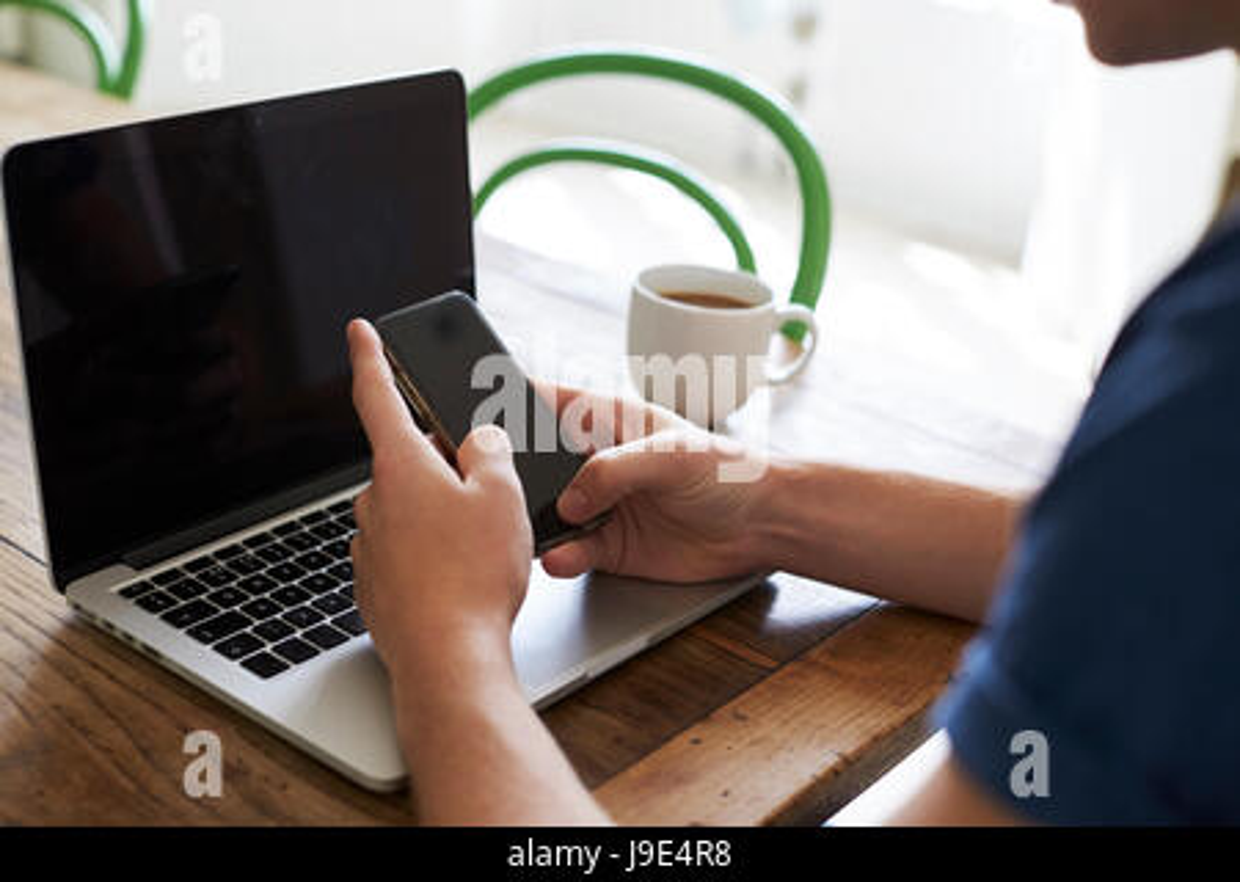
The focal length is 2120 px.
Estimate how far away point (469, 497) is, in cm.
91.1
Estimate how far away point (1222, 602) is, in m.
0.684
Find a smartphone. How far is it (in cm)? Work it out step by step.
Pixel: (480, 395)
Edges: (406, 310), (588, 530)
Apparent size = √((588 − 406)² + (530 − 310)²) = 286 px
Actual size ≈ 13.3 cm
Depth = focal length × actual size ÷ apparent size = 2120 × 13.3 ÷ 286 = 98.6 cm
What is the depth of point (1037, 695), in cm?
70.6
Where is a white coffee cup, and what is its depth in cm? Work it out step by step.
Pixel: (709, 340)
Edges: (629, 334), (817, 345)
Apparent size = √((817 − 629)² + (345 − 334)²) = 188 px
Actual size ≈ 10.6 cm
Depth = focal length × actual size ÷ apparent size = 2120 × 10.6 ÷ 188 = 119.5 cm
